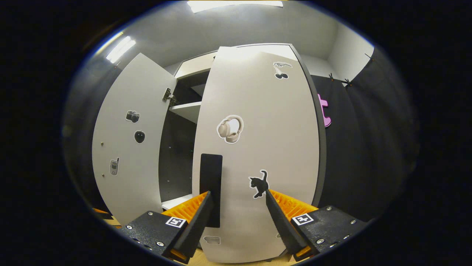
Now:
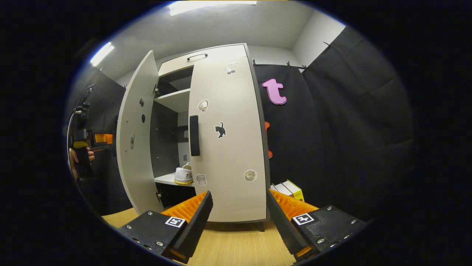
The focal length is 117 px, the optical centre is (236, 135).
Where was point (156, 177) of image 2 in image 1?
[163, 201]
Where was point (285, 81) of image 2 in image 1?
[329, 97]
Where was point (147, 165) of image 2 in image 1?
[150, 189]
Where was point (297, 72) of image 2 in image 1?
[340, 87]
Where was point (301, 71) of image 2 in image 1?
[344, 85]
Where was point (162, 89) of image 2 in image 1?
[180, 95]
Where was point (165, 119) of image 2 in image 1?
[182, 135]
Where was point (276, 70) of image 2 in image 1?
[318, 82]
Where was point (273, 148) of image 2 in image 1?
hidden
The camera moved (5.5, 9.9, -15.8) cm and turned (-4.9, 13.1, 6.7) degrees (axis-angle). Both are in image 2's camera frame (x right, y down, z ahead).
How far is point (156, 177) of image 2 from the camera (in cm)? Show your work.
In image 1: (163, 201)
Lens distortion: too large to triangulate
Depth ≈ 45.8 cm
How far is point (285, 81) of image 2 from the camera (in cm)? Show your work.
In image 1: (329, 97)
Lens distortion: too large to triangulate
Depth ≈ 89.3 cm
